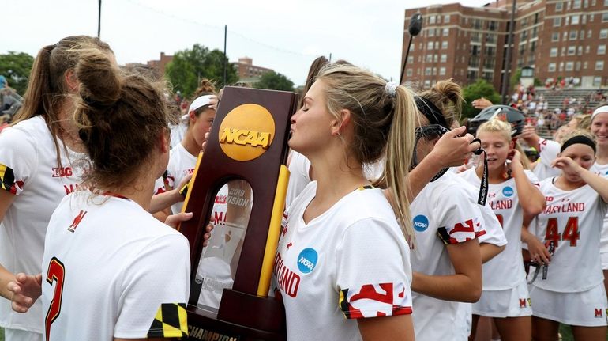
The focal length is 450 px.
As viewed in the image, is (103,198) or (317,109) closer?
(103,198)

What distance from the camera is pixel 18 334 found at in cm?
187

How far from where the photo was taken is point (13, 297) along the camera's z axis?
58.1 inches

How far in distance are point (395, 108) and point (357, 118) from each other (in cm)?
14

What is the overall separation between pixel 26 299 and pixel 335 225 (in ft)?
3.35

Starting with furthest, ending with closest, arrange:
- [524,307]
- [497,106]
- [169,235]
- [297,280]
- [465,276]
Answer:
[497,106]
[524,307]
[465,276]
[297,280]
[169,235]

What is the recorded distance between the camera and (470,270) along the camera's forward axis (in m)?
1.87

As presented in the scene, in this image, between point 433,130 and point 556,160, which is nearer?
point 433,130

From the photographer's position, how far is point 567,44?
249 ft

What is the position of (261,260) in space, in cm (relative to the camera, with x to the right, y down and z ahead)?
(-14, 29, 146)

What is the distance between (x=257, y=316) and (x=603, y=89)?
210 feet

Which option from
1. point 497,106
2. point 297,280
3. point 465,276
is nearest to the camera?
point 297,280

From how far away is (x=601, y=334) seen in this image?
333cm

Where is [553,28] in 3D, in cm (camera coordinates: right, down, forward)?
(4327, -2455, 7762)

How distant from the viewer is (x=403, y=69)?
3984mm

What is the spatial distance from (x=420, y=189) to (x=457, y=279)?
0.42 meters

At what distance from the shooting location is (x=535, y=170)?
5.07 meters

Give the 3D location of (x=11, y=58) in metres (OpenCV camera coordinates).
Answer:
(-8.18, -3.11, 12.50)

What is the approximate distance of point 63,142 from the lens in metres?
1.91

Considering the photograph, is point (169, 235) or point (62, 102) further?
point (62, 102)

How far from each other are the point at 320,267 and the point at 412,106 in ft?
2.04

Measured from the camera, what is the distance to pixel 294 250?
144 cm

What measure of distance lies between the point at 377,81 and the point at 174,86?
0.87m
